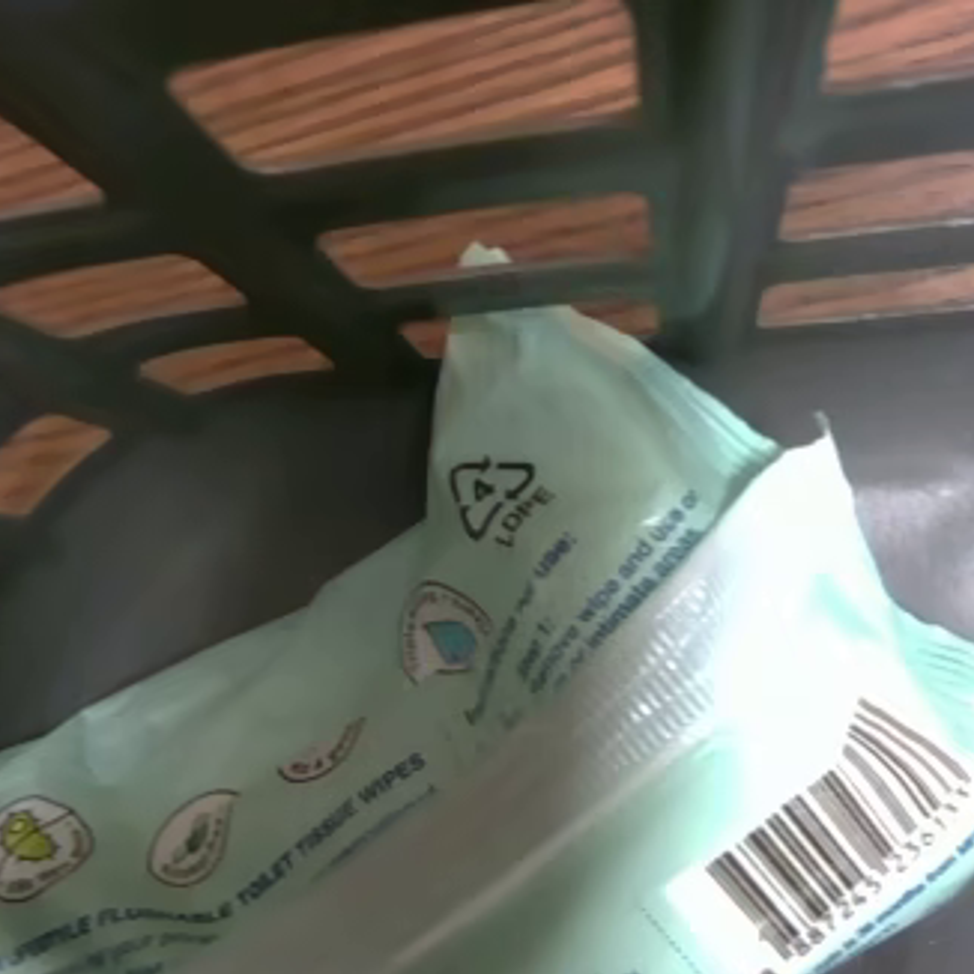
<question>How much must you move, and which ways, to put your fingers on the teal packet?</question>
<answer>right: 0.9 inches, up: 0.7 inches and back: 0.1 inches</answer>
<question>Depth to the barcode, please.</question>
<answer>roughly 3.3 inches</answer>
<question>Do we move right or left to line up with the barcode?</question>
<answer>right</answer>
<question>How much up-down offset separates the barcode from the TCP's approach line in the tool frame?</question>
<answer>up: 0.3 inches</answer>
